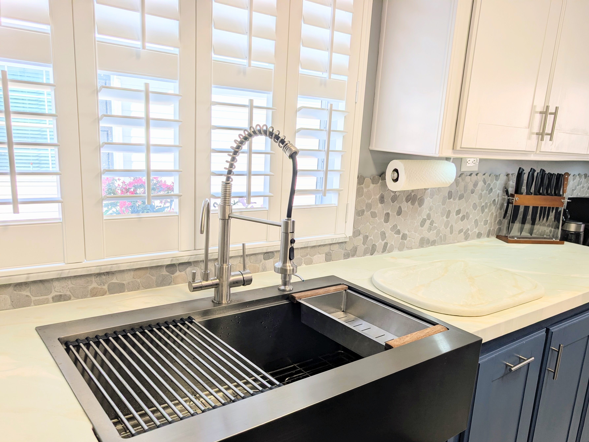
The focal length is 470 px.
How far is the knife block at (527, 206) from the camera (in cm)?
228.1
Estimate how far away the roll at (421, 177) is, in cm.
176.4
